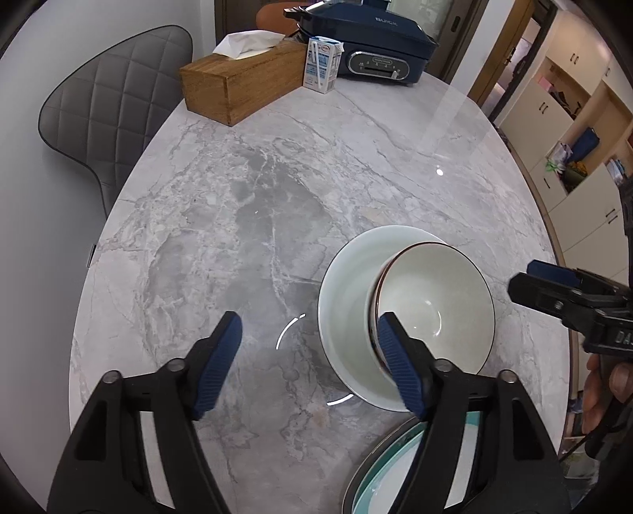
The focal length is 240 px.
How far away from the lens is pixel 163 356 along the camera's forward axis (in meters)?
0.209

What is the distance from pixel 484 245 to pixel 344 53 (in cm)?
50.9

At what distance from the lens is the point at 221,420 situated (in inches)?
7.55

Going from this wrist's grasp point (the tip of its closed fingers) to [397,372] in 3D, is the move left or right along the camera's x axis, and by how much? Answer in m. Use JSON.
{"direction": "right", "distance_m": 0.035}

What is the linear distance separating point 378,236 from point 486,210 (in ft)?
0.954

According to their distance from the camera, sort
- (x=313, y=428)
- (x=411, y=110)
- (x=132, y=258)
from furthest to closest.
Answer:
(x=411, y=110), (x=132, y=258), (x=313, y=428)

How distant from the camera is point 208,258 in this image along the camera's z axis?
263 millimetres

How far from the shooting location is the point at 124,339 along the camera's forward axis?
20.8cm

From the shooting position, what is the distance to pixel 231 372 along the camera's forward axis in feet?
0.707

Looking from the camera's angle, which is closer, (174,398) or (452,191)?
(174,398)

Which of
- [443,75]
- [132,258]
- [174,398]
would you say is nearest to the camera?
[174,398]

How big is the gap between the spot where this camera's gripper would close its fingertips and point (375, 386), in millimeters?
89

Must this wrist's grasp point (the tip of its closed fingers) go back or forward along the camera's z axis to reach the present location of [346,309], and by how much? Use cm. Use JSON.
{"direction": "forward", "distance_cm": 6.1}

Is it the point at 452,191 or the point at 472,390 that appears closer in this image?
the point at 472,390

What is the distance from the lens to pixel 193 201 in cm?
29.3

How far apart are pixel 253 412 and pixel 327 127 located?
432 millimetres

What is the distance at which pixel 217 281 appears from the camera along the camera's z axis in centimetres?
25.3

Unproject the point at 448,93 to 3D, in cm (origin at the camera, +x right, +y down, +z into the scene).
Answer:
(46.1, -55.0, 58.9)

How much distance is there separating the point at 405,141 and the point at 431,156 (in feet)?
0.187

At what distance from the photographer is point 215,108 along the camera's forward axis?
0.341 m

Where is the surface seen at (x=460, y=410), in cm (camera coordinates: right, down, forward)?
(4.4, 4.6, 5.2)

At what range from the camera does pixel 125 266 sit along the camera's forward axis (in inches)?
9.56

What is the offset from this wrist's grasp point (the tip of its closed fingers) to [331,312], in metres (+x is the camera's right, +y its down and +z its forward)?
(0.016, 0.009, 0.059)

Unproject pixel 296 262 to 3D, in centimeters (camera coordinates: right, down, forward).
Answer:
(-1.6, 0.6, 27.4)

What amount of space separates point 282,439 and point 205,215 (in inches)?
10.77

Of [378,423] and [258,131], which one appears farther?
[258,131]

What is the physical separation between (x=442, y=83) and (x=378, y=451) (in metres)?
1.054
